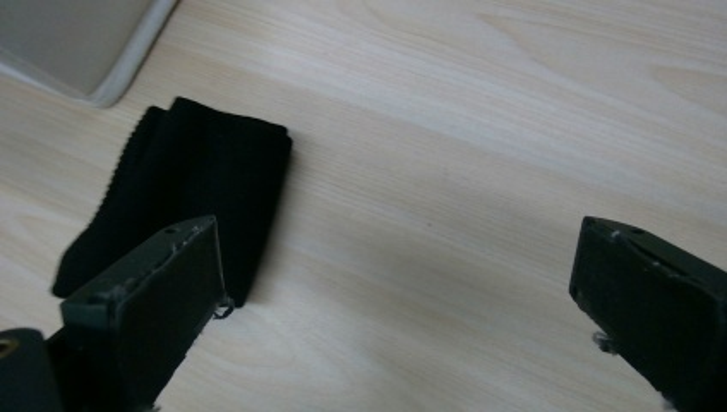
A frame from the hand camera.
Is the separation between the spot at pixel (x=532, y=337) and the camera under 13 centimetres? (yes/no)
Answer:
no
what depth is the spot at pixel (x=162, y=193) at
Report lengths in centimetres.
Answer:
roughly 17 centimetres
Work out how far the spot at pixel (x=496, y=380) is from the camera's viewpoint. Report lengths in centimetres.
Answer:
roughly 16 centimetres
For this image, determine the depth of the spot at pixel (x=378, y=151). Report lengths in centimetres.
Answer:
roughly 19 centimetres
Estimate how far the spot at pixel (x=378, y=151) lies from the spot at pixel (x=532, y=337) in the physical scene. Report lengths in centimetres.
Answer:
roughly 11 centimetres
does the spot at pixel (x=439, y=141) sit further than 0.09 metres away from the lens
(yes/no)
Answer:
yes
